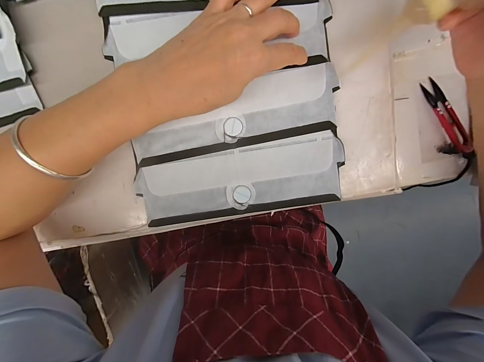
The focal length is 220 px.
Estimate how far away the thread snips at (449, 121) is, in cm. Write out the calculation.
Opposite edges: (428, 78), (469, 154)
Actual size ≈ 10.7 cm
Apparent size = √((469 − 428)² + (154 − 78)²) = 86 px
Depth = focal length × actual size ÷ apparent size = 220 × 10.7 ÷ 86 = 27.4 cm
